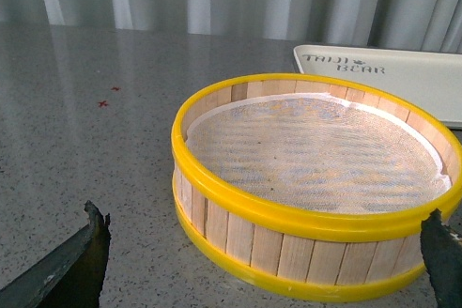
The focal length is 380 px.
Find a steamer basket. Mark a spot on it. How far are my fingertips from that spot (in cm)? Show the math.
Where the fingertips would meet: pixel (260, 231), depth ≈ 10.2 cm
Steamer basket: pixel (291, 251), depth ≈ 21.5 cm
Ahead = object depth - fingertip depth = 21.5 - 10.2 = 11.3 cm
Right of the fingertips ≈ 2.8 cm
Down from the fingertips ≈ 3.5 cm
Straight-line distance = √(ahead² + right² + down²) = √(11.3² + 2.8² + 3.5²) = 12.2 cm
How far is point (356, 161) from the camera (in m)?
0.318
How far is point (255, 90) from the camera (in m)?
0.376
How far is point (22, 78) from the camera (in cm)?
51.3
